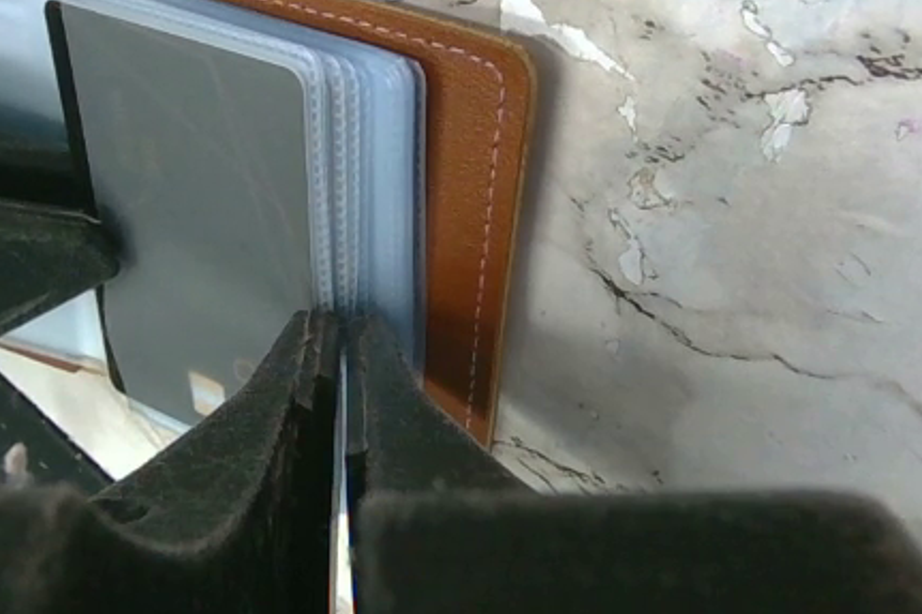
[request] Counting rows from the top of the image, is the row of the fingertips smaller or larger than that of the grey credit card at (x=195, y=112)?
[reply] larger
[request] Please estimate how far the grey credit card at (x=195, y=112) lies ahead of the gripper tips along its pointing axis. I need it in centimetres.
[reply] 2.2 cm
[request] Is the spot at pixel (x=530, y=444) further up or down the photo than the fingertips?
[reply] down
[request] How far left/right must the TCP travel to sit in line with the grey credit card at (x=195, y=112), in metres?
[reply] left by 0.023 m
